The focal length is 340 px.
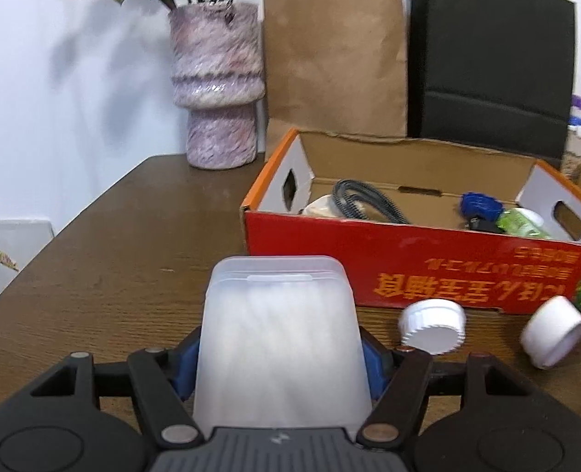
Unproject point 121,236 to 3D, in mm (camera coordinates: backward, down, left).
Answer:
(-324, 0, 174)

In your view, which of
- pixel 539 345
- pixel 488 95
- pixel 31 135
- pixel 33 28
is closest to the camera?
pixel 539 345

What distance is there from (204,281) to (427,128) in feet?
1.140

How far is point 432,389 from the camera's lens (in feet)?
0.289

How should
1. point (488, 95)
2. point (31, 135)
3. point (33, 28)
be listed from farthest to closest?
point (31, 135) > point (33, 28) > point (488, 95)

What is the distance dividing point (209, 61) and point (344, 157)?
0.692ft

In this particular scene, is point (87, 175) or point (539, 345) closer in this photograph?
point (539, 345)

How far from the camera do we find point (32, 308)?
8.88 inches

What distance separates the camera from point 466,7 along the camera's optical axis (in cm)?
33.2

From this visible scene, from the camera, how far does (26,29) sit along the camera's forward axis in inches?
17.87

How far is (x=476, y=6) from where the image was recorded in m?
0.328

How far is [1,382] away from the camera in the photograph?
0.158 metres

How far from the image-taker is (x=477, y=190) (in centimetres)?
39.6

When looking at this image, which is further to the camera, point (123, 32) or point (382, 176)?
point (123, 32)

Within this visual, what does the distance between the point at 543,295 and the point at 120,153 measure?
68.2 centimetres

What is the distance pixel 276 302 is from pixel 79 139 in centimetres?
66.1

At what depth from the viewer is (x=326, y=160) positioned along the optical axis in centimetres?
41.2

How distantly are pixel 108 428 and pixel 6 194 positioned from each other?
941mm

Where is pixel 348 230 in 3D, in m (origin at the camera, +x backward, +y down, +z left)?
(-0.201, -0.003, -0.034)

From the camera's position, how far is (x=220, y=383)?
0.344ft

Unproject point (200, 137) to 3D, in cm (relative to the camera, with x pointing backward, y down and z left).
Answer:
(-45.9, -14.0, 12.7)

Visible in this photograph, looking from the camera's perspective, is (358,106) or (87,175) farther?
(87,175)

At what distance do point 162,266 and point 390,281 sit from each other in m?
0.185
